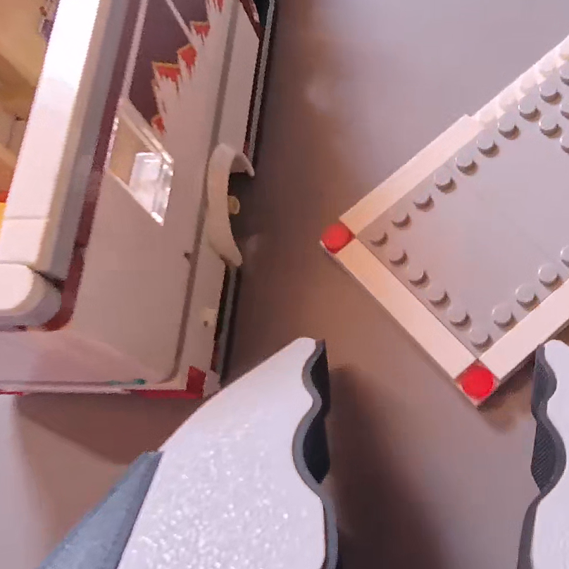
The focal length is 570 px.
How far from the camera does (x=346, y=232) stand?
16.4 centimetres

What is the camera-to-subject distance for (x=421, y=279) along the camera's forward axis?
151 mm

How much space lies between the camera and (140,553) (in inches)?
3.03

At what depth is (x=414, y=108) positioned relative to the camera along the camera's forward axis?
180 mm

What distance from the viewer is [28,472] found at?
0.17m

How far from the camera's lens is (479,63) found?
179 mm

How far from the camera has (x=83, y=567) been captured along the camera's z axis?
7.6 cm

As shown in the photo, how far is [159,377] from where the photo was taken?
13.5 centimetres

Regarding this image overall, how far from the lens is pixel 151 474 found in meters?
0.09
